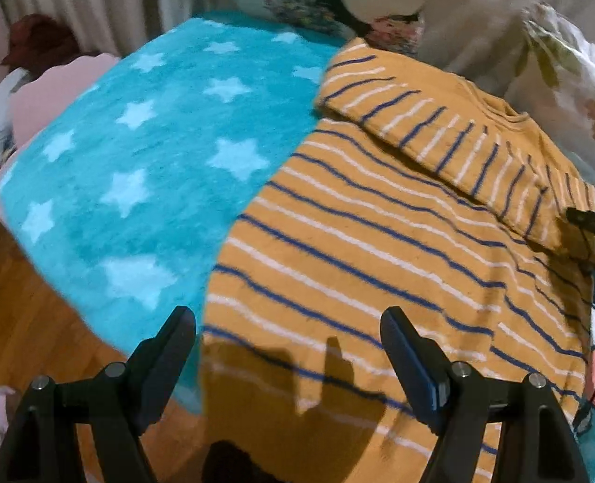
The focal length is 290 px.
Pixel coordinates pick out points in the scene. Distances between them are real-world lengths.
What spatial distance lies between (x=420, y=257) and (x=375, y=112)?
151 millimetres

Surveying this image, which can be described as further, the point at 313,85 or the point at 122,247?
the point at 313,85

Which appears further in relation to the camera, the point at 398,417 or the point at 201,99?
the point at 201,99

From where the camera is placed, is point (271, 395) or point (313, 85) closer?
point (271, 395)

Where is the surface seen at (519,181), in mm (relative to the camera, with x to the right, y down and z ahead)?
(245, -64, 245)

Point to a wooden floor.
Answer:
(9,330)

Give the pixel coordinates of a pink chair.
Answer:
(46, 101)

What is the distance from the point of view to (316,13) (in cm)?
33.2

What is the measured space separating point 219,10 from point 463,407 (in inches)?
24.99

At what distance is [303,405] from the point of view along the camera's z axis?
159 mm

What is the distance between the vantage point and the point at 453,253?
206 millimetres

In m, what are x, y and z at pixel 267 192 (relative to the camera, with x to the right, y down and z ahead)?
(-0.023, -0.038, 0.225)

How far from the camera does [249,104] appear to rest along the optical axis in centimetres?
28.8

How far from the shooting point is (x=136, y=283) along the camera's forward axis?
0.188 meters

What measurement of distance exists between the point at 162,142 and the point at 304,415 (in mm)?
271

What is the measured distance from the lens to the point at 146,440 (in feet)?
2.281

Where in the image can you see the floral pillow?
(588, 106)

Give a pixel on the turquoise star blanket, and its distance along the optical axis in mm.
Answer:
[141,161], 245 mm

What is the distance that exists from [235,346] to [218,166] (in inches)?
6.19

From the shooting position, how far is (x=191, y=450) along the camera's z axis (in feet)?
2.315

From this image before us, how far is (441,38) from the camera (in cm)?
35.0
